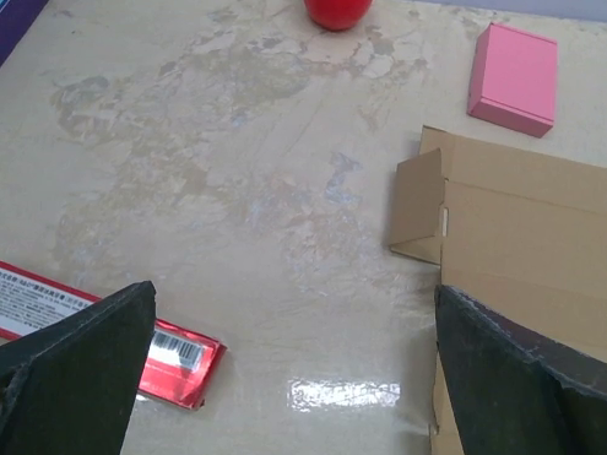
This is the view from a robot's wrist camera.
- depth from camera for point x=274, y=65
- 50.4 centimetres.
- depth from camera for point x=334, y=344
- 38.4 centimetres.
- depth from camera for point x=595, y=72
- 55.2 centimetres.
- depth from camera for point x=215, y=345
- 33.7 centimetres.
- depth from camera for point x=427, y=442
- 36.0 centimetres.
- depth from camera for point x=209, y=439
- 34.7 centimetres.
